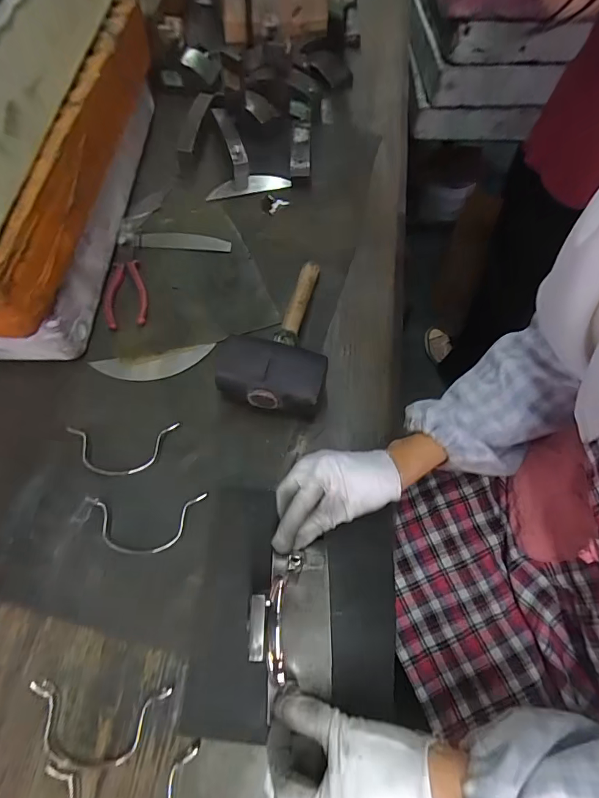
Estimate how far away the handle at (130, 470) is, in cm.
45.1
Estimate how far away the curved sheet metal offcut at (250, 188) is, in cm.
66.4
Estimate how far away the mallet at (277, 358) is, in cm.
49.7
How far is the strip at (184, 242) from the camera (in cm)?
60.8
